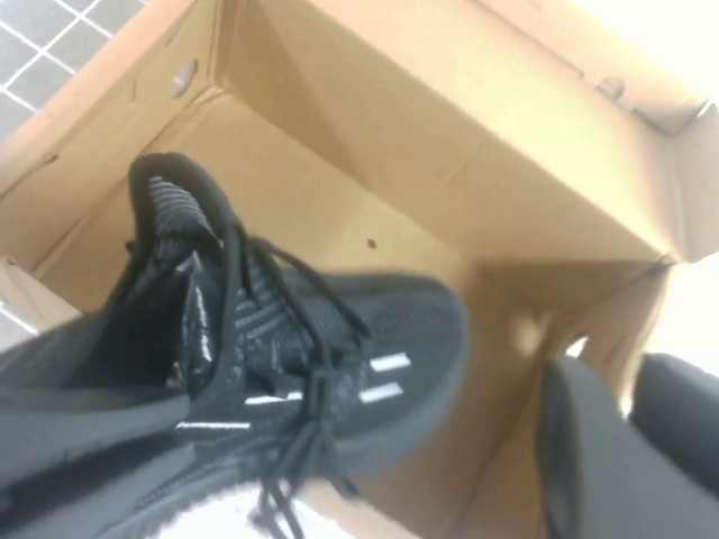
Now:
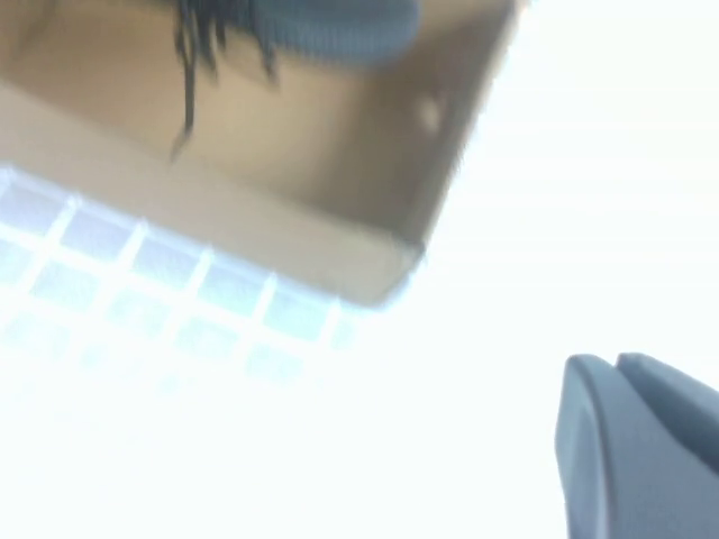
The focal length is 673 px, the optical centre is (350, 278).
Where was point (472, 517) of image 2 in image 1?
out of view
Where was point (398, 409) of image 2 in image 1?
out of view
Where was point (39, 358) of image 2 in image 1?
out of view
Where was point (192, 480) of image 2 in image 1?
out of view
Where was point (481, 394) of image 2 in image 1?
out of view
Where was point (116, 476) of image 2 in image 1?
out of view
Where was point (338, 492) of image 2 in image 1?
out of view
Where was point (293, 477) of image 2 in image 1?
out of view
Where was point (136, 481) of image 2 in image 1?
out of view
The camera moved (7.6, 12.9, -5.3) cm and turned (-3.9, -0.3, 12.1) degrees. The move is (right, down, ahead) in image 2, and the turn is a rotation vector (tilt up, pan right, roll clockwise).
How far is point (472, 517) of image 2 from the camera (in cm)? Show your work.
In image 1: out of view, so can't triangulate
Estimated depth ≈ 44.1 cm
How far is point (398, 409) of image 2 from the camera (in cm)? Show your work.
In image 1: out of view, so can't triangulate
Estimated depth ≈ 45.7 cm
